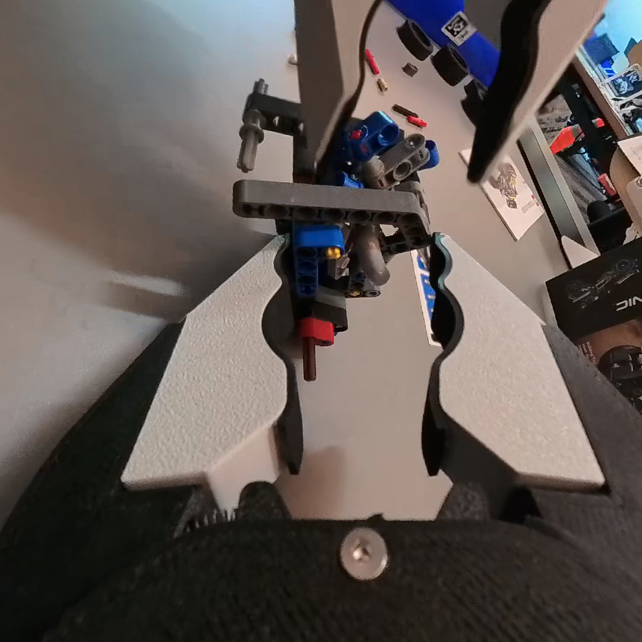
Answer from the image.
Question: What depth would a depth sensor at the camera report for the spot at [481, 459]?
(1) 0.123 metres
(2) 0.067 metres
Answer: (2)

Question: Say which is nearer to the lens: the spot at [21, 2] or the spot at [519, 446].
(1) the spot at [519, 446]
(2) the spot at [21, 2]
Answer: (1)

Question: Can you tell if the spot at [259, 228] is more than 0.1 metres away from the camera?
(1) Yes
(2) No
Answer: (1)

Question: Give me the range from the camera to the spot at [395, 95].
(1) 0.163 metres
(2) 0.326 metres
Answer: (2)

Question: How far apart are the spot at [76, 145] and the spot at [203, 448] in real space, point to point?
(1) 0.061 metres
(2) 0.267 metres
(3) 0.128 metres
(4) 0.029 metres
Answer: (3)

Question: How far off is the spot at [203, 448] from whoever took this picture?
(1) 0.036 metres
(2) 0.071 metres
Answer: (2)

Question: Give me the depth of the spot at [76, 145].
(1) 0.079 metres
(2) 0.144 metres
Answer: (2)

